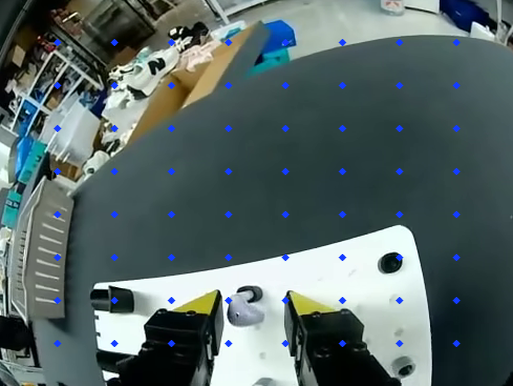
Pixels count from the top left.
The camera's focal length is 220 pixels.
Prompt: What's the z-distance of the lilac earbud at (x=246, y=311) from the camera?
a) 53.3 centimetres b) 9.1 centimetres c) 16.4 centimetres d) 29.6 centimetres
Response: b

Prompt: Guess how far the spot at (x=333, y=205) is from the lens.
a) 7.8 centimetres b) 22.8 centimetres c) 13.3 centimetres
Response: c

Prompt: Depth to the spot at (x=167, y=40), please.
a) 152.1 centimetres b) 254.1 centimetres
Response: b

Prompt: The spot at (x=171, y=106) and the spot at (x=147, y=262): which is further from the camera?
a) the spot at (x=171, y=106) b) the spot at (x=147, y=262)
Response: a

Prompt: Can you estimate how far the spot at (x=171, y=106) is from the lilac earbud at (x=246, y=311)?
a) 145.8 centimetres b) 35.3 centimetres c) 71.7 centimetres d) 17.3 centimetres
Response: c

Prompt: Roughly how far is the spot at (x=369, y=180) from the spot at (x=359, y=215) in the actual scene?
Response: 2.5 centimetres.

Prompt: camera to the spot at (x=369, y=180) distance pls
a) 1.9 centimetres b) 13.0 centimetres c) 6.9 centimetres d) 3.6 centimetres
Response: b

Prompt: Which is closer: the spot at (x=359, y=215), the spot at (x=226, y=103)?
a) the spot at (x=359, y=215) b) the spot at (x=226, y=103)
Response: a

